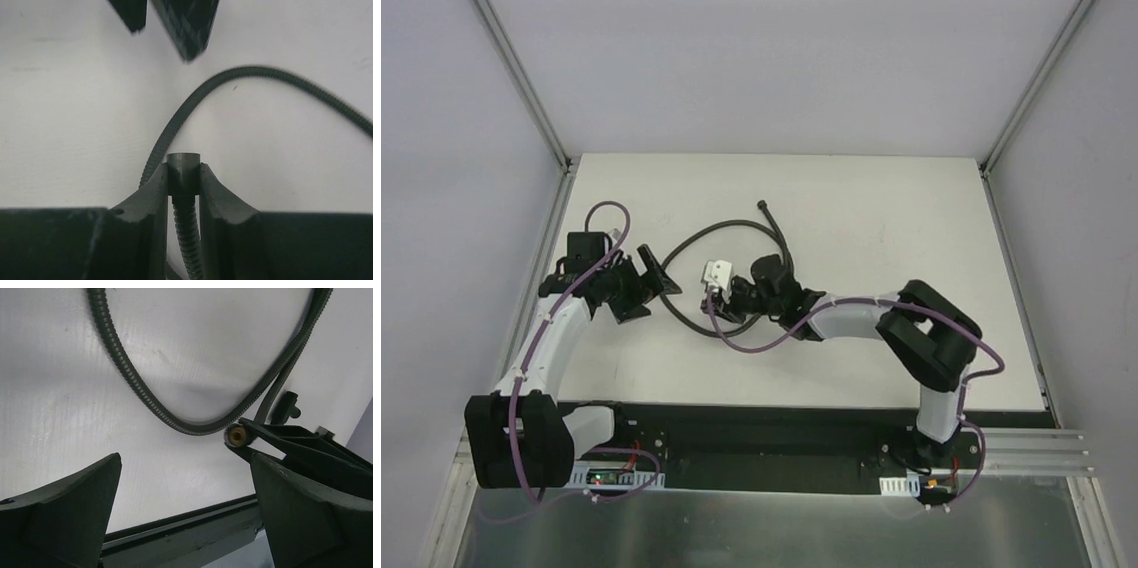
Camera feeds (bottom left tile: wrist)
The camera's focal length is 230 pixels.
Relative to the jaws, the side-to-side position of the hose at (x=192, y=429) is 0.7 cm to the right.
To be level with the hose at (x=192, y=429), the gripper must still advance 9.8 cm.
